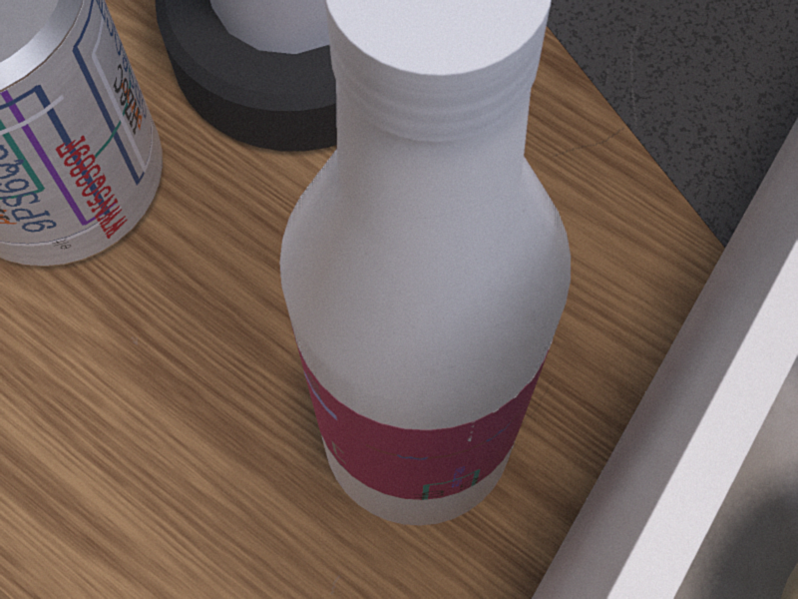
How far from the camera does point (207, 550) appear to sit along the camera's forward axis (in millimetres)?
349

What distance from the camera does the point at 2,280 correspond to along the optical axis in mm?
382

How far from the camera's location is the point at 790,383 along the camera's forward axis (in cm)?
36.4

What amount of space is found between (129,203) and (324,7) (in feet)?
0.295

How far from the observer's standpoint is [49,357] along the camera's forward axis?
14.66 inches

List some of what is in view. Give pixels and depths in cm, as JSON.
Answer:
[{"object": "bottle", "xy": [426, 254], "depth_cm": 19.2}]

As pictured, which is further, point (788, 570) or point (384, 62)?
point (788, 570)

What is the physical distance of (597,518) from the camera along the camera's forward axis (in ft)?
0.783

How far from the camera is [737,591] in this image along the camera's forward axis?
0.341 metres

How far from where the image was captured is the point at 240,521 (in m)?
0.353

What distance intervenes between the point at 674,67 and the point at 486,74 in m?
0.286

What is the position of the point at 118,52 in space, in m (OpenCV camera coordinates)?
(-0.082, -0.072, 0.333)

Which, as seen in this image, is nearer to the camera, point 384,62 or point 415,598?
point 384,62

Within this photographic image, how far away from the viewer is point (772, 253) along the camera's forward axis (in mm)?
173

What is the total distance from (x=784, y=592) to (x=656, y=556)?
0.168 meters

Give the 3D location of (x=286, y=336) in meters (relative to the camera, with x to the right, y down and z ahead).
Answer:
(-0.037, 0.012, 0.375)

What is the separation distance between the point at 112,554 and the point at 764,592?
0.650 ft

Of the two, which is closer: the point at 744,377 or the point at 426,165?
the point at 744,377
